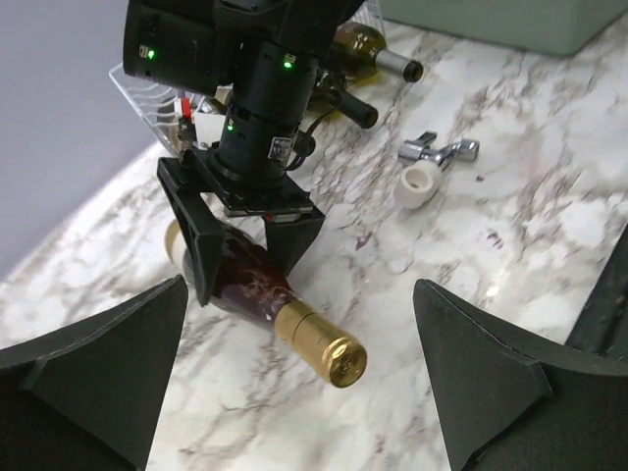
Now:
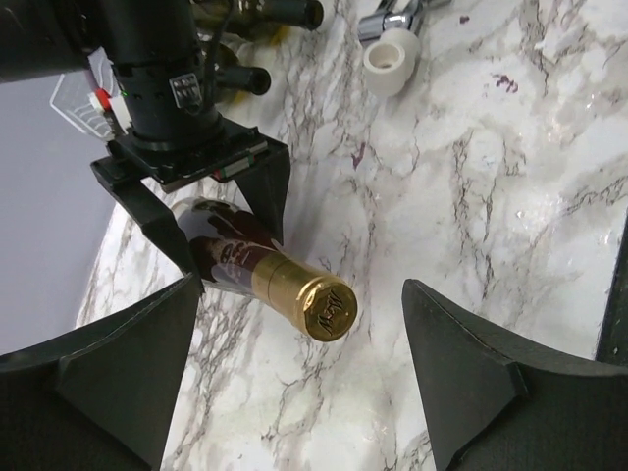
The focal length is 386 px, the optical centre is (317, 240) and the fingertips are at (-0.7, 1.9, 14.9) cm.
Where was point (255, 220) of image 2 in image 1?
[272, 260]
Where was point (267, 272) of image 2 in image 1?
[295, 317]
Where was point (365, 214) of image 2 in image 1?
[352, 289]
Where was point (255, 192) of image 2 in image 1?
[283, 240]
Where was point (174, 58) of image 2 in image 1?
[283, 123]
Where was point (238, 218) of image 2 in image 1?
[260, 254]
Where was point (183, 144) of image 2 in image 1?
[255, 184]
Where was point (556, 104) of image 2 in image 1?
[525, 270]
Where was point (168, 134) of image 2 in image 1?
[245, 170]
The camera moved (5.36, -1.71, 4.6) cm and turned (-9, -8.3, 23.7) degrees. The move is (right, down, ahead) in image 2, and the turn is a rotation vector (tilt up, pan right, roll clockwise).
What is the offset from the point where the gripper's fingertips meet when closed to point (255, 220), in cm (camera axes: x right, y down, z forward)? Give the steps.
Match in image 1: (272, 260)
Lens distortion: small
Corrected for the turn = (272, 260) rotated by (9, 8.3, -23.7) degrees = (326, 206)
Parallax in x = 326 - 255 = 71 px
Pixels from centre = 326 - 317 = 9 px
Depth = (focal length * move right - pixels from centre * move ahead) / parallax = (386 * 5.36 - 9 * 4.6) / 71 = (2068.96 - 41.4) / 71 = 2027.56 / 71 = 28.6 cm
Right of the camera = (x - centre x) * depth / focal length = (255 - 317) * 28.6 / 386 = -4.6 cm
Down from the camera = (y - centre y) * depth / focal length = (220 - 240) * 28.6 / 386 = -1.5 cm
From the fingertips = (right, down, depth) - fingertips = (-4.6, -1.5, 28.6) - (-0.7, 1.9, 14.9) = (-3.9, -3.4, 13.7) cm
Between the fingers? no
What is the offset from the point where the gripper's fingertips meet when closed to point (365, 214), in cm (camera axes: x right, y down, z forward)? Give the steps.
Match in image 1: (352, 289)
Lens distortion: small
Corrected for the turn = (352, 289) rotated by (9, 8.3, -23.7) degrees = (413, 200)
Parallax in x = 413 - 365 = 48 px
Pixels from centre = 413 - 317 = 96 px
Depth = (focal length * move right - pixels from centre * move ahead) / parallax = (386 * 5.36 - 96 * 4.6) / 48 = (2068.96 - 441.6) / 48 = 1627.36 / 48 = 33.9 cm
Right of the camera = (x - centre x) * depth / focal length = (365 - 317) * 33.9 / 386 = 4.2 cm
Down from the camera = (y - centre y) * depth / focal length = (214 - 240) * 33.9 / 386 = -2.3 cm
From the fingertips = (right, down, depth) - fingertips = (4.2, -2.3, 33.9) - (-0.7, 1.9, 14.9) = (4.9, -4.2, 19.0) cm
Between the fingers? no
